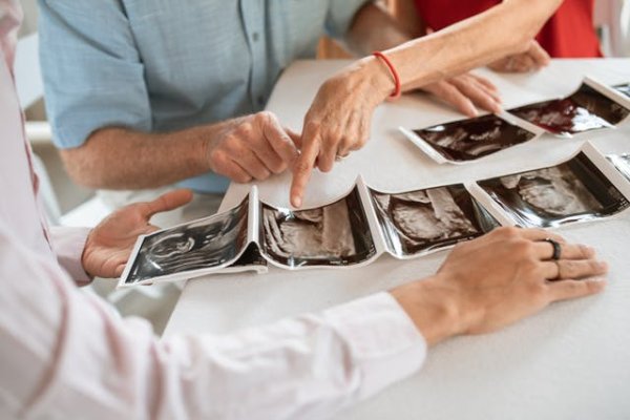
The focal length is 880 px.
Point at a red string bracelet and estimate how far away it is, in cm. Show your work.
Position in the image: (393, 74)
Edge pixels: (380, 51), (399, 97)
Apparent size = sqrt((399 - 380)^2 + (97 - 51)^2) = 50 px
Physical size: about 4.9 cm
Distance from the camera = focal length * physical size / apparent size = 880 * 4.9 / 50 = 86.2 cm
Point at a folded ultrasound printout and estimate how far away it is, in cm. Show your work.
Position in the image: (311, 234)
Edge pixels: (128, 263), (487, 212)
Apparent size = sqrt((487 - 128)^2 + (263 - 212)^2) = 363 px
Physical size: about 30.1 cm
Distance from the camera = focal length * physical size / apparent size = 880 * 30.1 / 363 = 73.0 cm
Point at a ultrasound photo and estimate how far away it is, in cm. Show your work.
Position in the image: (557, 194)
Edge pixels: (481, 187), (621, 193)
Apparent size = sqrt((621 - 481)^2 + (193 - 187)^2) = 140 px
Physical size: about 11.9 cm
Distance from the camera = focal length * physical size / apparent size = 880 * 11.9 / 140 = 74.8 cm
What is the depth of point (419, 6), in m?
1.219
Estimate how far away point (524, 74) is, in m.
0.964
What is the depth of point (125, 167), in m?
0.943
